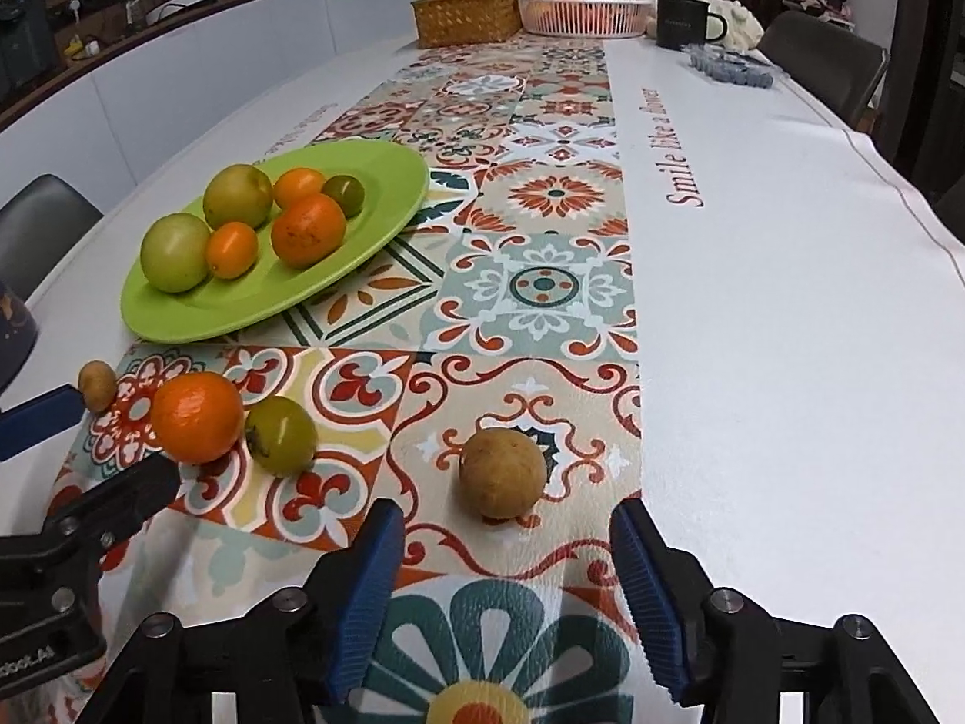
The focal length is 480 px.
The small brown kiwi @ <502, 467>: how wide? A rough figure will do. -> 26 mm
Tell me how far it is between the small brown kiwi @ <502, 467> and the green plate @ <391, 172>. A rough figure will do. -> 233 mm
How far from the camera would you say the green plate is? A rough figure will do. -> 285 mm
